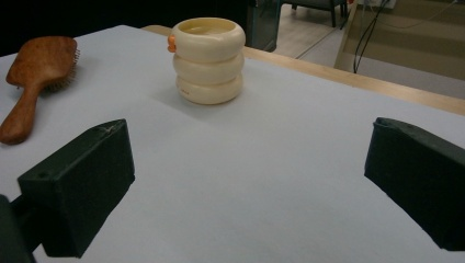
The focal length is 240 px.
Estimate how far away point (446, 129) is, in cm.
31.0
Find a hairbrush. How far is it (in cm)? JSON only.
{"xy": [34, 82], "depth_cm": 33.4}
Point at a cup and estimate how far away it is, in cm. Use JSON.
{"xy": [208, 60], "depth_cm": 30.4}
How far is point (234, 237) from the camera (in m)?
0.20
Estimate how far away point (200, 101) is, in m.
0.34
